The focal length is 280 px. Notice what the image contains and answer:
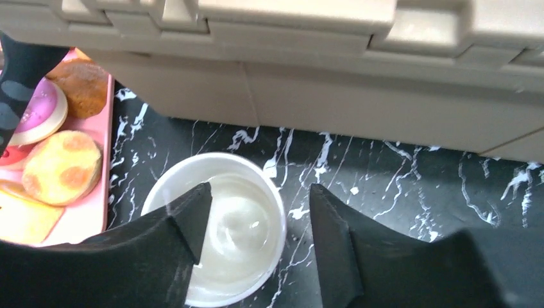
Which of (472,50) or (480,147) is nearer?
(472,50)

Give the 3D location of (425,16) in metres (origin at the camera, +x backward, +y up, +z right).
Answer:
(-0.090, 0.046, 0.050)

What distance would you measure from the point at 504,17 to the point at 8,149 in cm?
34.9

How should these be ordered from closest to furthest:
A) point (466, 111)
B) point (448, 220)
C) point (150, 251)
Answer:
point (150, 251)
point (466, 111)
point (448, 220)

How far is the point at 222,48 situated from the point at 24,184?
23.7 cm

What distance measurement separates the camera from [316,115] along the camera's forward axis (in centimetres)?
21.8

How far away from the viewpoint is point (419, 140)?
0.242 m

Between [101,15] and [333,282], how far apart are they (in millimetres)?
128

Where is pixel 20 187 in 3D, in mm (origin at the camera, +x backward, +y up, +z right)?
(-247, -28, -227)

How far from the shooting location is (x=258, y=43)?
0.353 feet

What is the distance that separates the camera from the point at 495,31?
0.086 metres

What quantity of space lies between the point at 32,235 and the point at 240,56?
249 mm

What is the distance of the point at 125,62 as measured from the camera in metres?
0.171

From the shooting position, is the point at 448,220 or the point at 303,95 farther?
the point at 448,220

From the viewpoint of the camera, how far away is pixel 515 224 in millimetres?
239

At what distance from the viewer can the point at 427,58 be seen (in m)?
0.103

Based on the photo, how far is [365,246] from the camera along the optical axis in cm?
7.2

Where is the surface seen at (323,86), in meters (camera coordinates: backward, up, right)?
(-0.171, 0.043, 0.031)

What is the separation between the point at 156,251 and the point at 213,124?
0.205 metres

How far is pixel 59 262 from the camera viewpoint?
47mm

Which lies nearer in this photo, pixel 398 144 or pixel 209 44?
pixel 209 44

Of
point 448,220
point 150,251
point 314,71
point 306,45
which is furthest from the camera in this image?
point 448,220

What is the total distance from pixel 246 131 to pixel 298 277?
14.2 cm
